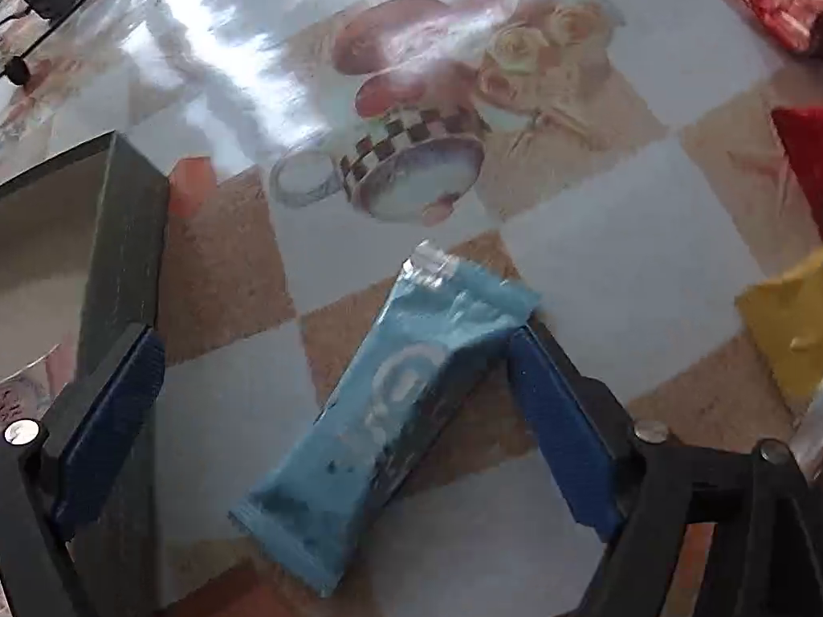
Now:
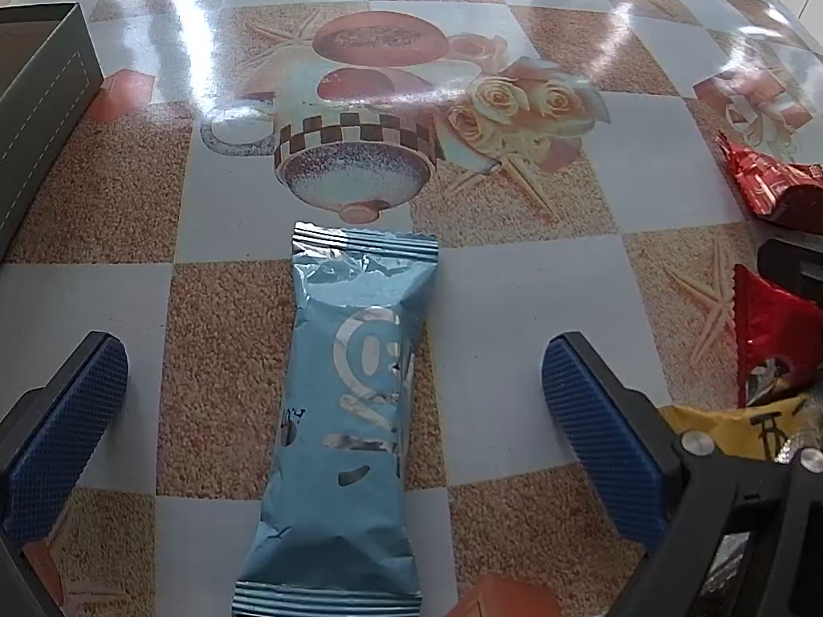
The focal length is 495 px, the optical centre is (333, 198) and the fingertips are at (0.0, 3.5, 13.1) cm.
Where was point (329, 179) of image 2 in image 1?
[399, 192]
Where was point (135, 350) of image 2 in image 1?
[291, 405]
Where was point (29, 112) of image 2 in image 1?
[116, 244]
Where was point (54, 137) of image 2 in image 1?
[151, 251]
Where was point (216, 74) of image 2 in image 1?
[264, 129]
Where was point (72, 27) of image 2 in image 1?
[121, 152]
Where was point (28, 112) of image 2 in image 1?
[115, 245]
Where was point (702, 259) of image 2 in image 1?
[758, 123]
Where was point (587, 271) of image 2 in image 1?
[653, 184]
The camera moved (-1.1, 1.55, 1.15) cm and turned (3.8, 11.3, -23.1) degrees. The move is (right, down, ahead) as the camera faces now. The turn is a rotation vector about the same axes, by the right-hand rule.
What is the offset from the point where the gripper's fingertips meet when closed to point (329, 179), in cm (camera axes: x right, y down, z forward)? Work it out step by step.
Match in image 1: (399, 192)
Lens distortion: small
With the camera's turn undone = (399, 192) rotated by (-3.8, -11.3, 23.1) degrees = (294, 231)
Disparity in y = 231 - 179 = 52 px
Pixels from centre = 231 - 198 = 33 px
Depth = (focal length * move down - pixels from centre * move ahead) / disparity = (495 * 1.55 - 33 * 1.15) / 52 = (767.25 - 37.95) / 52 = 729.3 / 52 = 14.0 cm
Right of the camera = (x - centre x) * depth / focal length = (329 - 333) * 14.0 / 495 = -0.1 cm
Down from the camera = (y - centre y) * depth / focal length = (179 - 198) * 14.0 / 495 = -0.5 cm
From the fingertips = (right, down, depth) - fingertips = (-0.1, -0.5, 14.0) - (0.0, 3.5, 13.1) = (-0.1, -4.0, 0.9) cm
If I closed now, would that point be between the fingertips? no
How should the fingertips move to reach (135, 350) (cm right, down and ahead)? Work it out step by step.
Match in image 1: (291, 405)
Lens distortion: significant, but it mostly cancels in the depth
With the camera's turn undone = (291, 405) rotated by (-3.8, -11.3, 23.1) degrees = (96, 400)
Disparity in y = 400 - 350 = 50 px
Pixels from centre = 400 - 198 = 202 px
Depth = (focal length * move down - pixels from centre * move ahead) / disparity = (495 * 1.55 - 202 * 1.15) / 50 = (767.25 - 232.3) / 50 = 534.95 / 50 = 10.7 cm
Right of the camera: about -4.7 cm
Down from the camera: about 3.6 cm
From the fingertips = (right, down, depth) - fingertips = (-4.7, 3.6, 10.7) - (0.0, 3.5, 13.1) = (-4.7, 0.1, -2.4) cm
If I closed now, would that point be between the fingertips? maybe
